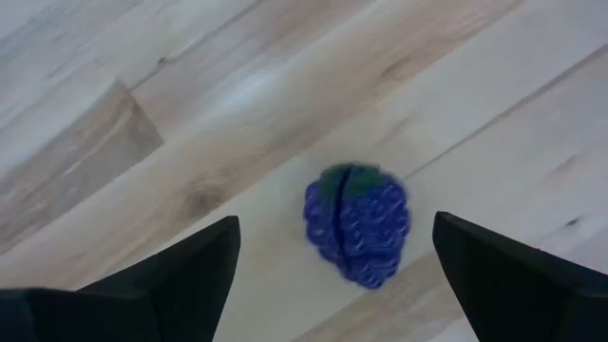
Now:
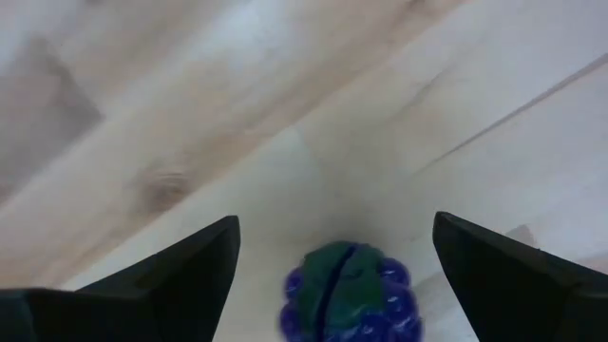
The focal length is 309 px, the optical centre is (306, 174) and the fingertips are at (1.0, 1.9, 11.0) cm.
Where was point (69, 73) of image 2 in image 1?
[142, 109]
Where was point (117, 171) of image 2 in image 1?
[169, 183]
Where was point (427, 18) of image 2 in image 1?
[396, 81]
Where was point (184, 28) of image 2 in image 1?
[229, 82]
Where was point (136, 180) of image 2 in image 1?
[183, 190]
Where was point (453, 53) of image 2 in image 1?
[415, 103]
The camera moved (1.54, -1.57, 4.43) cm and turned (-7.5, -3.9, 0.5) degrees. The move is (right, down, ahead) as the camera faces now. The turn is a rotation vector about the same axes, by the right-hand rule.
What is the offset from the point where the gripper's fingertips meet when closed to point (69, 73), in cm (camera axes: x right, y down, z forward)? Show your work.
Same point in image 1: (142, 109)
Lens distortion: small
Corrected for the turn = (142, 109) rotated by (7.5, 3.9, -0.5) degrees = (162, 70)
Parallax in x = 162 - 69 = 93 px
Pixels from centre = 162 - 306 = -144 px
Depth = (focal length * move right - pixels from centre * move ahead) / parallax = (309 * 1.54 - (-144) * 4.43) / 93 = (475.86 - (-637.92)) / 93 = 1113.78 / 93 = 12.0 cm
Right of the camera ~ -9.4 cm
Down from the camera ~ -3.9 cm
Offset = (right, down, depth) - fingertips = (-9.4, -3.9, 12.0) - (1.0, 1.9, 11.0) = (-10.4, -5.8, 1.0) cm
Between the fingers? no
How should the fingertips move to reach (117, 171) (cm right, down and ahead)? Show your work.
Same point in image 1: (169, 183)
Lens distortion: small
Corrected for the turn = (169, 183) rotated by (7.5, 3.9, -0.5) degrees = (193, 144)
Parallax in x = 193 - 117 = 76 px
Pixels from centre = 193 - 306 = -113 px
Depth = (focal length * move right - pixels from centre * move ahead) / parallax = (309 * 1.54 - (-113) * 4.43) / 76 = (475.86 - (-500.59)) / 76 = 976.45 / 76 = 12.8 cm
Right of the camera = (x - centre x) * depth / focal length = (117 - 306) * 12.8 / 309 = -7.8 cm
Down from the camera = (y - centre y) * depth / focal length = (171 - 174) * 12.8 / 309 = -0.1 cm
Offset = (right, down, depth) - fingertips = (-7.8, -0.1, 12.8) - (1.0, 1.9, 11.0) = (-8.8, -2.0, 1.8) cm
Between the fingers? no
